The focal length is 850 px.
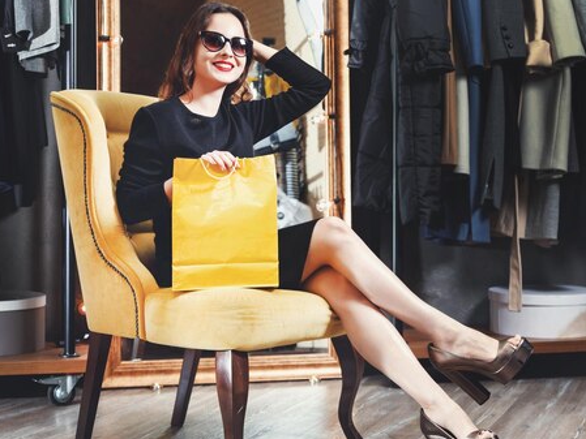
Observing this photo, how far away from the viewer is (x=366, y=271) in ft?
6.42

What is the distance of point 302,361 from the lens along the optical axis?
2.98 m

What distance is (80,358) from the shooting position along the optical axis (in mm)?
2707

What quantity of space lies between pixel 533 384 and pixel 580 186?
0.72 metres

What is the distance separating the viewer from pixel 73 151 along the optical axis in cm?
205

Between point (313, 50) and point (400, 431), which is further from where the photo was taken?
point (313, 50)

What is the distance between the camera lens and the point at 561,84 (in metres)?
2.75

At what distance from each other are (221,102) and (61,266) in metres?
1.21

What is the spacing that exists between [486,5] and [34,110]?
60.5 inches

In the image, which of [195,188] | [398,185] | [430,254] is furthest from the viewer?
[430,254]

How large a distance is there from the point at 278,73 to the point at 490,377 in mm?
1007

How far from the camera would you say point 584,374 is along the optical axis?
3.09 metres

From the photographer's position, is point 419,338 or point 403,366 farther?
point 419,338

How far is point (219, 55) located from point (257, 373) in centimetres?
123

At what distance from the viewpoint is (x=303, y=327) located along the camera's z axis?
190cm

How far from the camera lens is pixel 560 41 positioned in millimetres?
2681

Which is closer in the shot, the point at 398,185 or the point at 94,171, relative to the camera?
the point at 94,171

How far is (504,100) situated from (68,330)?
1584 mm

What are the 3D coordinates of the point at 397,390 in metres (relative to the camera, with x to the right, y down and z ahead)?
(0.35, 0.58, 2.87)

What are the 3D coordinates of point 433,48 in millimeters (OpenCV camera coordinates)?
(438, -531, 2614)

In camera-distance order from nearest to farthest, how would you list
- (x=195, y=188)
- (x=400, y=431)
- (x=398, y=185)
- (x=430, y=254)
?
(x=195, y=188), (x=400, y=431), (x=398, y=185), (x=430, y=254)

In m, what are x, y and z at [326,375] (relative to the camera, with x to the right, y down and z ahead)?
(0.12, 0.55, 2.98)

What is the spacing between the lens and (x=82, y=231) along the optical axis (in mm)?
2033
